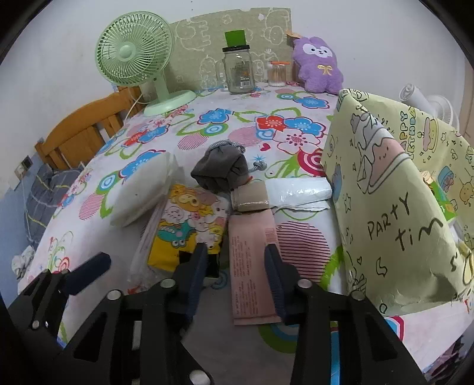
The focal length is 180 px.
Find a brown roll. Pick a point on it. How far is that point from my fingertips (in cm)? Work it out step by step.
Where the fingertips would meet: pixel (237, 253), depth: about 12.9 cm
Brown roll: pixel (252, 198), depth: about 16.1 cm
Forward = object depth - fingertip depth = 16.1 - 12.9 = 3.2 cm
Right of the fingertips: about 1.4 cm
Down from the fingertips: about -4.0 cm
Straight-line distance = sqrt(forward^2 + right^2 + down^2) = sqrt(3.2^2 + 1.4^2 + (-4.0)^2) = 5.3 cm
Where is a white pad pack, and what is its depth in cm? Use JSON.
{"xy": [142, 192], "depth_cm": 16.2}
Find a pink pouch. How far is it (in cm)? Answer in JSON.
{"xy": [252, 263], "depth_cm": 12.9}
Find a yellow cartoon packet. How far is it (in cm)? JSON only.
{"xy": [184, 224], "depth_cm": 12.8}
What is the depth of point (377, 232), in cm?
7.1
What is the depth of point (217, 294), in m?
0.125
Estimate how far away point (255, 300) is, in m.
0.114
